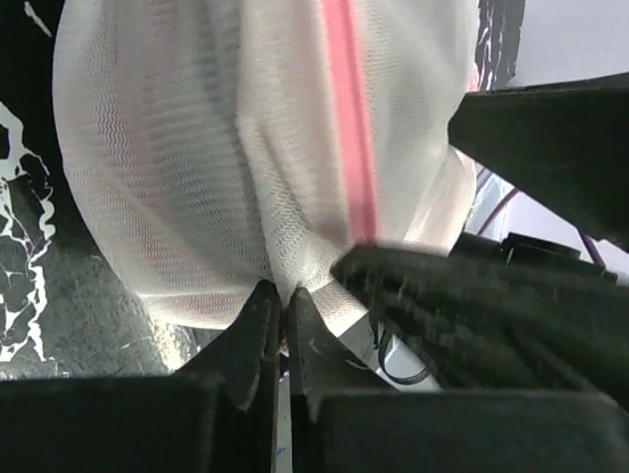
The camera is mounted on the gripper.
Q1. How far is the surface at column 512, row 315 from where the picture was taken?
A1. 9.0 centimeters

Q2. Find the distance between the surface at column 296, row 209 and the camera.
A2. 12.1 centimeters

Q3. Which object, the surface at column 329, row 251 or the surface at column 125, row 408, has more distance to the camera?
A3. The surface at column 329, row 251

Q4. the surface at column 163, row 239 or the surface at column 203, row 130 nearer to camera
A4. The surface at column 203, row 130

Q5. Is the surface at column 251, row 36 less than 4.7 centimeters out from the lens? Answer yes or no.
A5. No

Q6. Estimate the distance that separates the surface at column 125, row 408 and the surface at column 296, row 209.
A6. 9.1 centimeters

